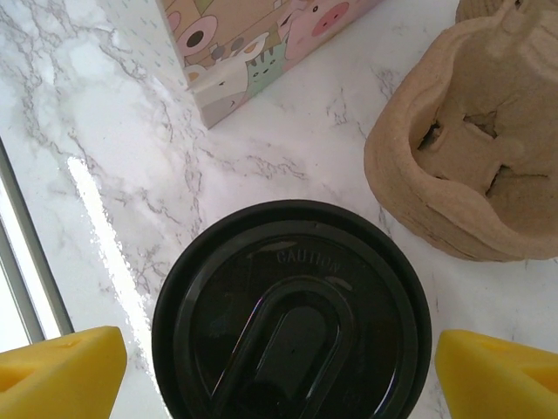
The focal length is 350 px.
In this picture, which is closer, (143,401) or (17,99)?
(143,401)

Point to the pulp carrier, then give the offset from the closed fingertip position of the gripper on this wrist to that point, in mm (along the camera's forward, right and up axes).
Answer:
(471, 175), offset (102, 109, 57)

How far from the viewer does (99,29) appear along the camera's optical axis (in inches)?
9.51

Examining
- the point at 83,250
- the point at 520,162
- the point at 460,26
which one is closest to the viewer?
the point at 460,26

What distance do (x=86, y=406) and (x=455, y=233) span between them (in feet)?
0.495

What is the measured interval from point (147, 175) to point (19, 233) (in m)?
0.088

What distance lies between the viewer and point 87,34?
0.240m

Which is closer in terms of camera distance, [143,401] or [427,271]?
[143,401]

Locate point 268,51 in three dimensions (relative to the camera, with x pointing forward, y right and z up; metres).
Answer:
(0.197, -0.006, 0.092)

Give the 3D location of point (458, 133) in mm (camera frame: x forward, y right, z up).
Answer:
(200, 105, 46)

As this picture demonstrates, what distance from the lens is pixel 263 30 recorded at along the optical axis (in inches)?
6.91

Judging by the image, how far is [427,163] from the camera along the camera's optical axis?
0.639 feet

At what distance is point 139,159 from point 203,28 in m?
0.112

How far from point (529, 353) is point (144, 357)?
201mm

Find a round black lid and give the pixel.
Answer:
[292, 314]

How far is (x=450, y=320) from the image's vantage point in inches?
8.82

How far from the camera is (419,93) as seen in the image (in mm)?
158

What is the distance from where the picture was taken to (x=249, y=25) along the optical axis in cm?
16.5

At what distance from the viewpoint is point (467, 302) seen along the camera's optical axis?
227mm
